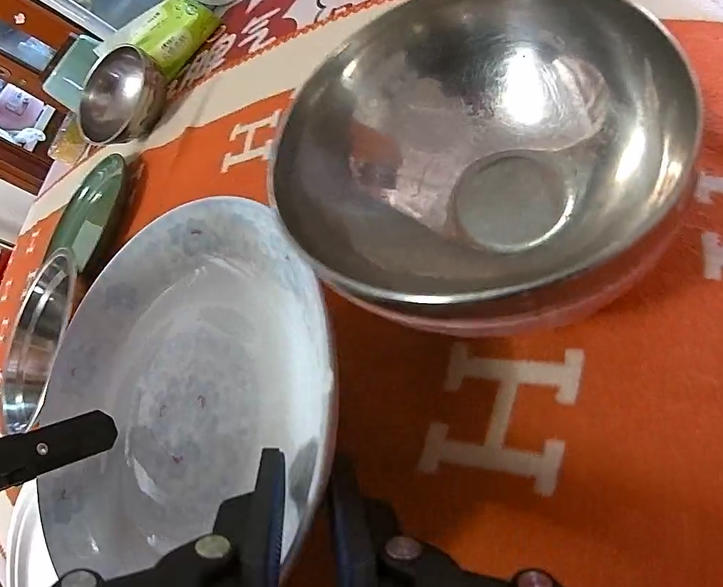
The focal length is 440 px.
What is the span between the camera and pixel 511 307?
7.7 cm

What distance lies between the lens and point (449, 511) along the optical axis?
122 millimetres

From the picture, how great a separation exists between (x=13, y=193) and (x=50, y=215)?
1223mm

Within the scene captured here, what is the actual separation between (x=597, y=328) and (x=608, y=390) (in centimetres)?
2.0

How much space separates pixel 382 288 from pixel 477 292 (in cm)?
2.1

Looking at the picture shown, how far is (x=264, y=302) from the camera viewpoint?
152 millimetres

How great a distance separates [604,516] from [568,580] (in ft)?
0.069

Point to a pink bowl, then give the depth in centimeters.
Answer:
(518,322), 8.3 centimeters

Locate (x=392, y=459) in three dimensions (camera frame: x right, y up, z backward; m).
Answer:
(0.012, -0.056, -0.140)

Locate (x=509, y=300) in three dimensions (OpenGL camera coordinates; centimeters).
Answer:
(2.7, -0.1, -7.5)

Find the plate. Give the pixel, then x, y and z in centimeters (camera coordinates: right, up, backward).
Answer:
[188, 372], at (-6.9, -3.1, -16.3)

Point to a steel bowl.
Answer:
(502, 159)

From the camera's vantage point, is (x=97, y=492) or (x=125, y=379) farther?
(x=125, y=379)

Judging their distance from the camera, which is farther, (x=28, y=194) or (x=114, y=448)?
(x=28, y=194)

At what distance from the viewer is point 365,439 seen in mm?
148

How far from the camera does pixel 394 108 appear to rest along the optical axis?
0.140 m

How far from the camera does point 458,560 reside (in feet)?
0.374

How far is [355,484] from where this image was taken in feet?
0.300

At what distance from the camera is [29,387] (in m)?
0.277

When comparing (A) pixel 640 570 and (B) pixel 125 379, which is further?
(B) pixel 125 379
